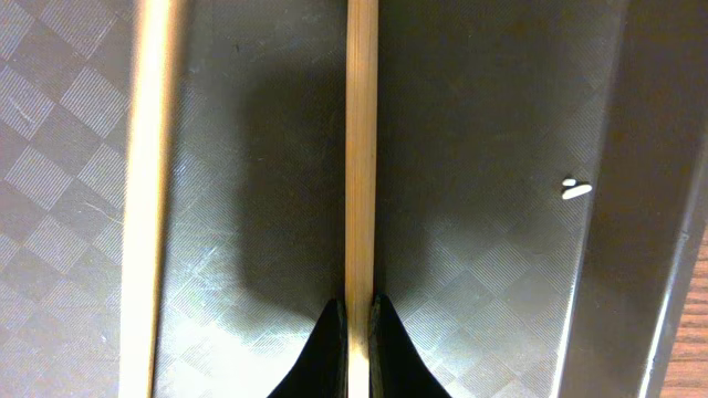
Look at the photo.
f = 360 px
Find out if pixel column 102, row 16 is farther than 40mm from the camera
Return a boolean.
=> True
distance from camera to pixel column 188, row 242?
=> 92mm
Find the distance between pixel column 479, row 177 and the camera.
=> 87mm
